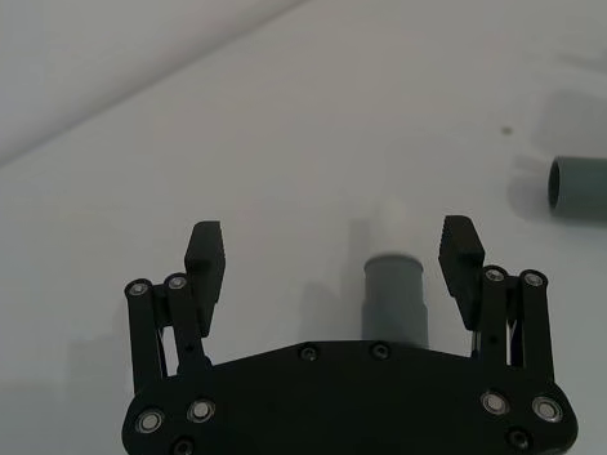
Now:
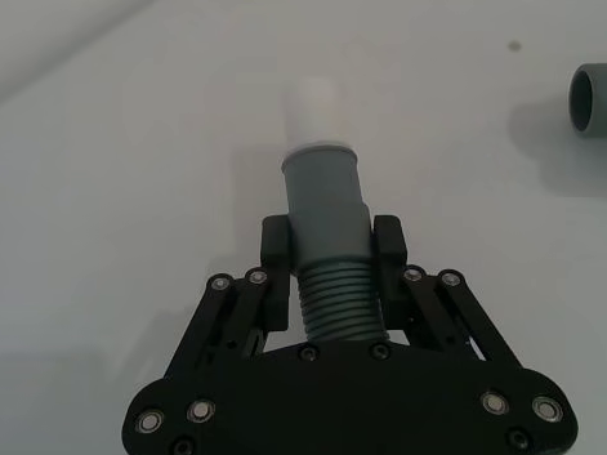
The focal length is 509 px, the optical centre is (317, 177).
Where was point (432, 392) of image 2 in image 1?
on the gripper
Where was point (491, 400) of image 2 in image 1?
on the gripper
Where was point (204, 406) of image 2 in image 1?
on the gripper
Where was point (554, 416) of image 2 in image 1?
on the gripper
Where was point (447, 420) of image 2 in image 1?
on the gripper
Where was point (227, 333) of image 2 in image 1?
on the gripper
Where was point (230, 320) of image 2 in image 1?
on the gripper
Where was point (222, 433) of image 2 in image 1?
on the gripper
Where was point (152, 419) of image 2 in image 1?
on the gripper
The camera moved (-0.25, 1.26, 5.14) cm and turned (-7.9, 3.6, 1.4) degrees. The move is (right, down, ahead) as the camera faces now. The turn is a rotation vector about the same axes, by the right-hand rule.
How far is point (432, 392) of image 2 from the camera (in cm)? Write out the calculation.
Match in image 1: it moves with the camera, so can't triangulate
Depth by eye ≈ 10.1 cm
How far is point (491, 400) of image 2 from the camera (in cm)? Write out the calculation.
Match in image 1: it moves with the camera, so can't triangulate
Depth by eye ≈ 10.1 cm
